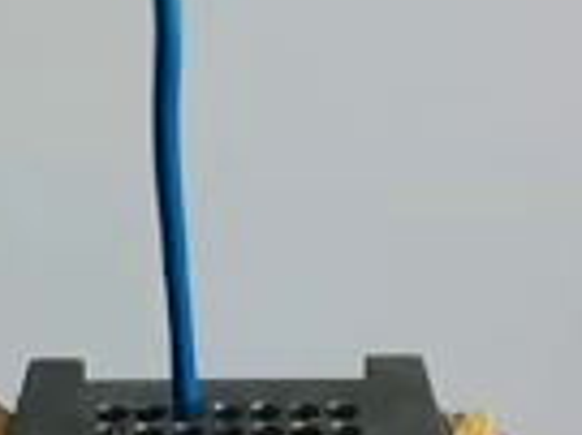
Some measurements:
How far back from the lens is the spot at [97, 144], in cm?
Close to 92.2 cm.
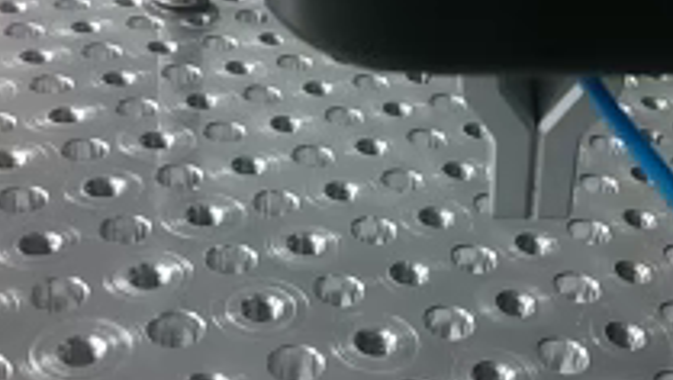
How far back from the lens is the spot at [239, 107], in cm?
Close to 22.3 cm.
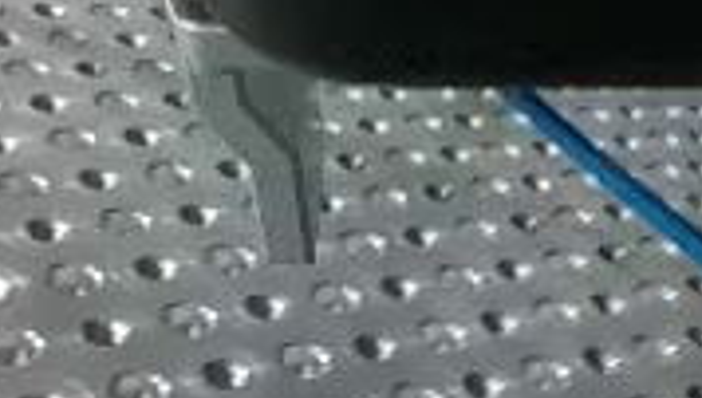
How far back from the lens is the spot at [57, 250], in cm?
Close to 20.7 cm.
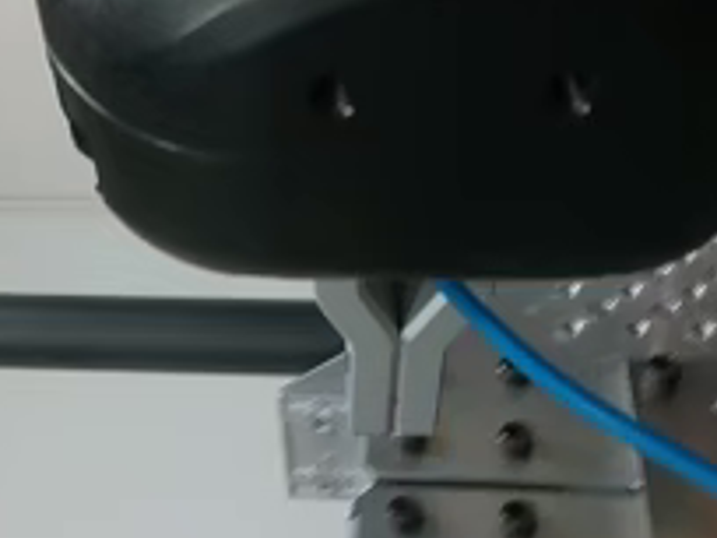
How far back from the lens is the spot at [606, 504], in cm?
Close to 28.6 cm.
